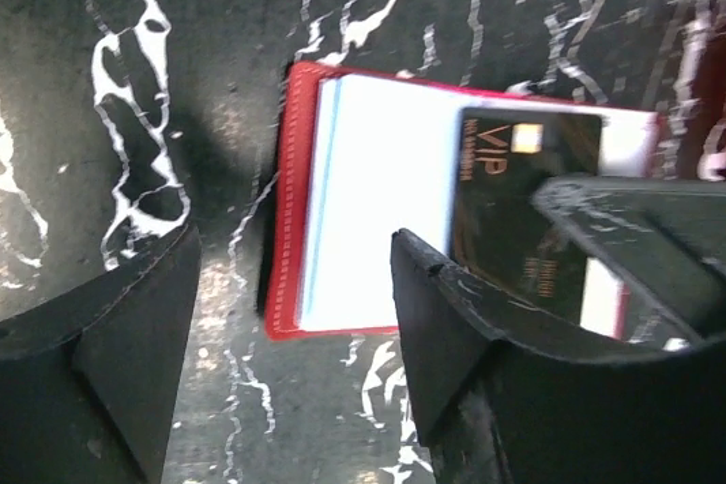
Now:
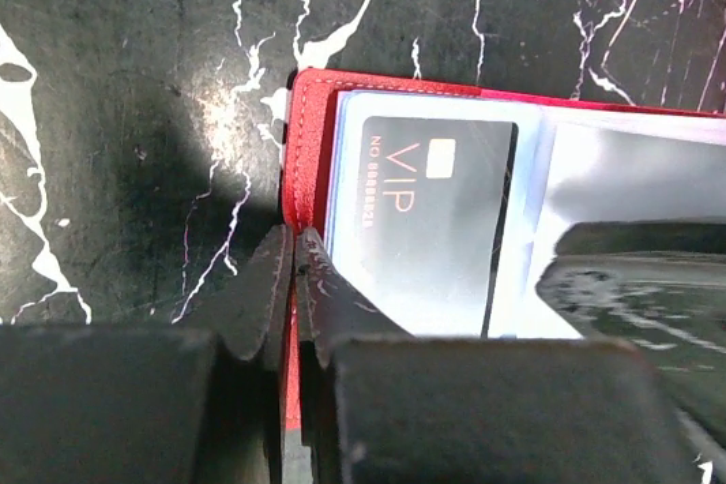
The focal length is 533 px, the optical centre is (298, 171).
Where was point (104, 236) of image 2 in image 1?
[202, 148]
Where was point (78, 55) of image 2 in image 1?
[197, 17]
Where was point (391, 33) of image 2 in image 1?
[411, 19]
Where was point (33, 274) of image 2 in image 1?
[153, 170]
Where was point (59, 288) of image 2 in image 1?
[169, 183]
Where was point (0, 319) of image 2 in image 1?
[128, 201]
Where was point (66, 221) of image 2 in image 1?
[179, 134]
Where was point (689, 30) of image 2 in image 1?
[637, 36]
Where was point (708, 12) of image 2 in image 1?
[652, 24]
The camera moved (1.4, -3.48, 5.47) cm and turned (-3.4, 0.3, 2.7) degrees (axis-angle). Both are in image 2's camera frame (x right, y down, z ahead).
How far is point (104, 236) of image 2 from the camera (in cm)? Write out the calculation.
Match in image 1: (202, 148)
Lens distortion: small
Corrected for the turn = (202, 148) rotated by (3.4, -0.3, -2.7) degrees = (197, 121)
Shift in y = 121 - 236 = -115 px
Pixels from centre = 121 - 171 = -50 px
Depth = (focal length * move down - pixels from centre * move ahead) / shift = (533 * (-3.48) - (-50) * 5.47) / (-115) = (-1854.84 - (-273.5)) / (-115) = -1581.34 / (-115) = 13.8 cm
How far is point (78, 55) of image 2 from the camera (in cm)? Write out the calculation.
Match in image 1: (197, 17)
Lens distortion: small
Corrected for the turn = (197, 17) rotated by (3.4, -0.3, -2.7) degrees = (184, -13)
Shift in x = 184 - 78 = 106 px
Pixels from centre = 184 - 298 = -114 px
Depth = (focal length * move right - pixels from centre * move ahead) / shift = (533 * 1.4 - (-114) * 5.47) / 106 = (746.2 - (-623.58)) / 106 = 1369.78 / 106 = 12.9 cm
